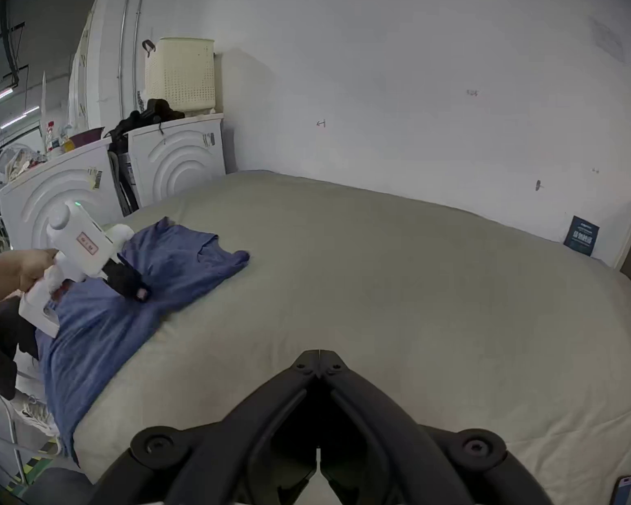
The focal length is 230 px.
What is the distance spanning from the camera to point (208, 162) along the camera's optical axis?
116.5cm

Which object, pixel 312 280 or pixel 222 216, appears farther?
pixel 222 216

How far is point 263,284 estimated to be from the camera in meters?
0.417

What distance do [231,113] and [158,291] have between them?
1281 millimetres

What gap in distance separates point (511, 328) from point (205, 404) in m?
0.493

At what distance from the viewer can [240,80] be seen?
1.070 m

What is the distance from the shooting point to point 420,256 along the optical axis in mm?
502

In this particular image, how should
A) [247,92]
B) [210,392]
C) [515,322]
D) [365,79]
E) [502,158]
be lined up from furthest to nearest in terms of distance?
[247,92], [365,79], [502,158], [515,322], [210,392]

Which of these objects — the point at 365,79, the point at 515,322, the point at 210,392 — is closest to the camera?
the point at 210,392

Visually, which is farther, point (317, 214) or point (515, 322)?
point (317, 214)

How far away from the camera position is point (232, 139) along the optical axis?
131.5cm

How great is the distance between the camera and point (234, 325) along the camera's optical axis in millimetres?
334

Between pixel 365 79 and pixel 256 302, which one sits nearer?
pixel 256 302

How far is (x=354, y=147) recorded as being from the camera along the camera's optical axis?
95.9 cm

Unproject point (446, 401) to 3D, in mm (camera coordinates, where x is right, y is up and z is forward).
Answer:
(163, -188, 222)

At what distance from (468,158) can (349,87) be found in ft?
1.889

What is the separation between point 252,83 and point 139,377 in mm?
1385

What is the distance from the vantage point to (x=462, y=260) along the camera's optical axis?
488 millimetres

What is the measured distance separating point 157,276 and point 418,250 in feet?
1.961

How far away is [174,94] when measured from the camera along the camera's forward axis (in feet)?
2.947

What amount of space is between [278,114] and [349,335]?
115.7 centimetres

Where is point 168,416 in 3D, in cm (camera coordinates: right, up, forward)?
(-18.4, -20.3, 20.2)

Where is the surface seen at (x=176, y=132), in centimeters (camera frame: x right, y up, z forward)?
(-69.4, 59.0, 91.6)
